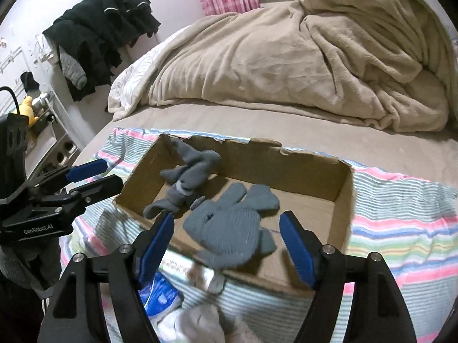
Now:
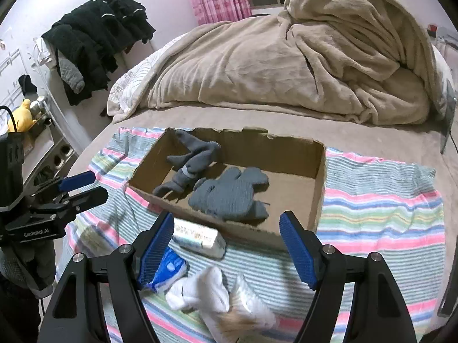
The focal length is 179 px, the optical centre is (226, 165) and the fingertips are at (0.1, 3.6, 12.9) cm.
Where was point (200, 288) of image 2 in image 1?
[194, 326]
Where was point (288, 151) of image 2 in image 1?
[306, 170]
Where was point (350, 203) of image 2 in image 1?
[371, 231]
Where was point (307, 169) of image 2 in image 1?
[327, 191]
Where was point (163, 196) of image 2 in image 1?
[154, 217]
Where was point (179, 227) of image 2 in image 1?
[170, 261]
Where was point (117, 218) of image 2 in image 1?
[108, 235]
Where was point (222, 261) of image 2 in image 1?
[219, 296]
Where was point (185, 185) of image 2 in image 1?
[181, 202]
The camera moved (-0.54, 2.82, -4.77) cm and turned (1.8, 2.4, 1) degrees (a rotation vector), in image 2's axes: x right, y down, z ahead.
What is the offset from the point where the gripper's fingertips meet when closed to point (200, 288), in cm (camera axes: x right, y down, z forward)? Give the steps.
Match in image 1: (194, 326)
Lens distortion: too large to triangulate
Depth by eye ≈ 14.9 cm
Right of the camera ≈ -2.7 cm
Down from the camera ≈ 12.6 cm
From the fingertips = (right, down, depth) − fingertips = (-2.7, 12.6, 14.9) − (0.1, 3.6, 12.9) = (-2.8, 9.0, 2.0) cm
Between the fingers? no
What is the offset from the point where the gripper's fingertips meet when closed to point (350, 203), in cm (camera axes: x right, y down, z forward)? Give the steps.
Match in image 1: (371, 231)
Lens distortion: too large to triangulate
Depth by eye ≈ 20.4 cm
Right of the camera ≈ 17.6 cm
Down from the camera ≈ 5.3 cm
From the fingertips = (right, down, depth) − fingertips = (17.6, 5.3, 20.4) − (0.1, 3.6, 12.9) = (17.5, 1.7, 7.5) cm
Between the fingers? no
